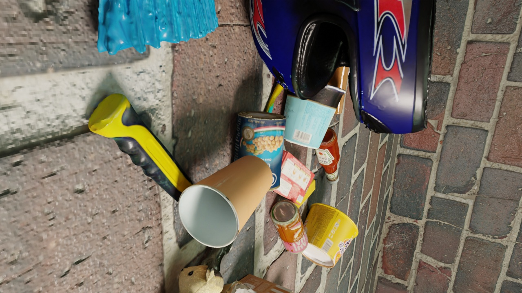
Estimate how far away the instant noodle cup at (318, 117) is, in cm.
70.7
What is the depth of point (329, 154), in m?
0.932
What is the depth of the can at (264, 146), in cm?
57.0
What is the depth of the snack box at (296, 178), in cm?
74.9
